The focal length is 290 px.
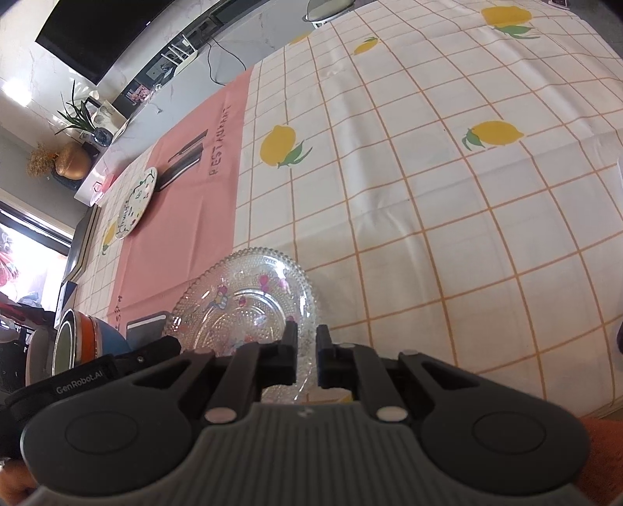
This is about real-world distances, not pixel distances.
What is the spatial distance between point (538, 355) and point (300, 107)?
0.334 metres

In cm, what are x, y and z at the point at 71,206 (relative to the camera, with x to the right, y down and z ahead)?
(-226.3, -53.3, 209.8)

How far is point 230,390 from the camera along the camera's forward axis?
0.065m

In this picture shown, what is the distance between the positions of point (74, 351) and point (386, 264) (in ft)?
0.966

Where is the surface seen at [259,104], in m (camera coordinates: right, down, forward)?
(-0.067, -0.223, 0.369)

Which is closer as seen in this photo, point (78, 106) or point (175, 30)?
point (175, 30)

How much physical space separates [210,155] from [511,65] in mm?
394

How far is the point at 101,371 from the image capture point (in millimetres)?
137

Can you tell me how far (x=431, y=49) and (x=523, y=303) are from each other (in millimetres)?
285

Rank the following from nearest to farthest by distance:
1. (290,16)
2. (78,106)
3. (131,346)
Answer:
(131,346), (290,16), (78,106)

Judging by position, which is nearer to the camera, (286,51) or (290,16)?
(286,51)

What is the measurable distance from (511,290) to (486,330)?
2.8 cm

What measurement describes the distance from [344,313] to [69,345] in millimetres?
319

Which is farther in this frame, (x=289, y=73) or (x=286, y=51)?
(x=286, y=51)

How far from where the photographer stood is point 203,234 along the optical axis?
31.3 cm

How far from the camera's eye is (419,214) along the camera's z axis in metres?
0.190

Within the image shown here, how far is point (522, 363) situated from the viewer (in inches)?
4.82

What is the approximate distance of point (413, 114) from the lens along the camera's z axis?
8.82 inches

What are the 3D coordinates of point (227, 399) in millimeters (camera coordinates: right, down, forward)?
(-19, 32, 62)

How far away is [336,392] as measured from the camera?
15.9 centimetres

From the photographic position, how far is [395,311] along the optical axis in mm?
175

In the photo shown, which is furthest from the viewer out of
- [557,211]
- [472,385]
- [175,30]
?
[175,30]

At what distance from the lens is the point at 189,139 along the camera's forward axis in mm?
454
